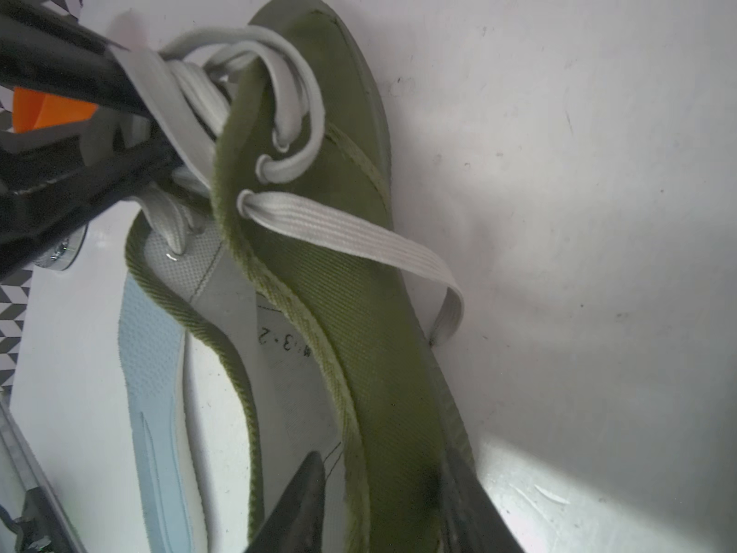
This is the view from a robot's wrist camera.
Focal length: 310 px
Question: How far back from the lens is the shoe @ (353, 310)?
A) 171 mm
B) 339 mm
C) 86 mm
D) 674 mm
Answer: C

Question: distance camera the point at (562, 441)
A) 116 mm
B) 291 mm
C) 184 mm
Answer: A

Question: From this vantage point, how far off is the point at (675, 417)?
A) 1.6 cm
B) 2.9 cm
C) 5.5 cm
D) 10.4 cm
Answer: D

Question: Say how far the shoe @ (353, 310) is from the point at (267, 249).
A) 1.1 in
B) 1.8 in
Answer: A

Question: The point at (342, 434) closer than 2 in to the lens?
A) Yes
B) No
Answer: B

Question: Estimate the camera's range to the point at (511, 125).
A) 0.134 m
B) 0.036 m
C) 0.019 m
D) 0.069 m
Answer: A

